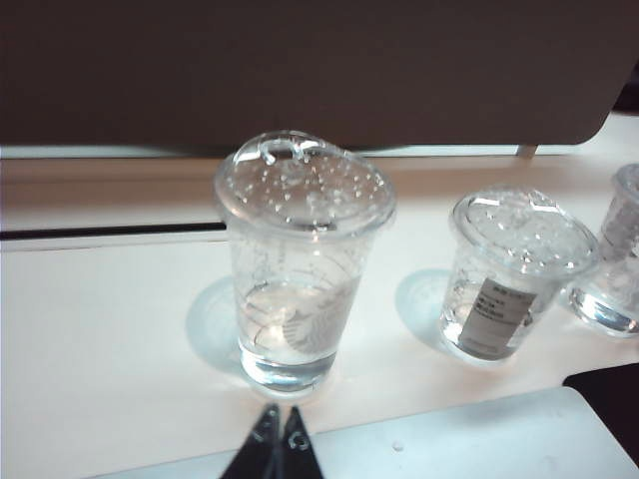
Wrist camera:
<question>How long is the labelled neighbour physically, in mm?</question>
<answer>Approximately 126 mm.</answer>
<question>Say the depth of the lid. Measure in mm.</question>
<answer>Approximately 231 mm.</answer>
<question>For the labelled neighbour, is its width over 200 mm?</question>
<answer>No.</answer>
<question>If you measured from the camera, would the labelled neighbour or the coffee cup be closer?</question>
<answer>The coffee cup.</answer>
